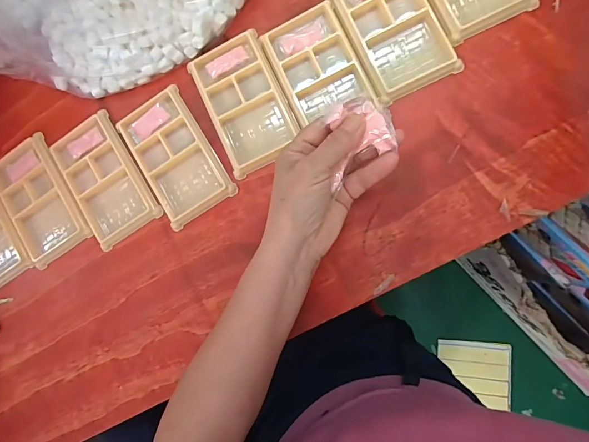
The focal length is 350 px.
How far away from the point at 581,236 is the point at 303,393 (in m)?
0.469

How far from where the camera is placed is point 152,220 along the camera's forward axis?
0.364 meters

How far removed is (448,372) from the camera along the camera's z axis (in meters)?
0.464

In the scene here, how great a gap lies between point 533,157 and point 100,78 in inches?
17.14

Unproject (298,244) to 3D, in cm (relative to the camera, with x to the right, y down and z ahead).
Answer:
(0.2, 1.7, 26.8)

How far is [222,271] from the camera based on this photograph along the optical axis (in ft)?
1.187

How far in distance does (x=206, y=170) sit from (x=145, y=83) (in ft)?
0.398

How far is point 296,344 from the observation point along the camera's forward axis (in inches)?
18.06

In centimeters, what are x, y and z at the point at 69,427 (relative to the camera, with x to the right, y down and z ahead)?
(-24.4, 22.3, 35.4)

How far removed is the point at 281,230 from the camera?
0.881ft

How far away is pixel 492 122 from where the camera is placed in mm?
351

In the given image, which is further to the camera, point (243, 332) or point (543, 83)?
point (543, 83)

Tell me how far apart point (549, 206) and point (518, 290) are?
1.368 ft

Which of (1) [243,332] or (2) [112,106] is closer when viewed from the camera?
(1) [243,332]

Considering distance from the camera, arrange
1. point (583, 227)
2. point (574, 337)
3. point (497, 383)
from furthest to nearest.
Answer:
point (497, 383), point (574, 337), point (583, 227)

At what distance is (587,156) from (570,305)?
58.7 cm

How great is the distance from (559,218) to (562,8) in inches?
13.10

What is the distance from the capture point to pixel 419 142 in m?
0.354

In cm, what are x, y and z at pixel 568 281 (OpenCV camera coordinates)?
(49.6, 11.1, 71.0)

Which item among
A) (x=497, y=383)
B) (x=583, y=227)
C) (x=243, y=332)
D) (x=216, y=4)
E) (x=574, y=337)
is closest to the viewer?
(x=243, y=332)

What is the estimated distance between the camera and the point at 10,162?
1.224 feet

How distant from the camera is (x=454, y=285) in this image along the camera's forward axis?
0.985m

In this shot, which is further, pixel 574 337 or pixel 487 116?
pixel 574 337
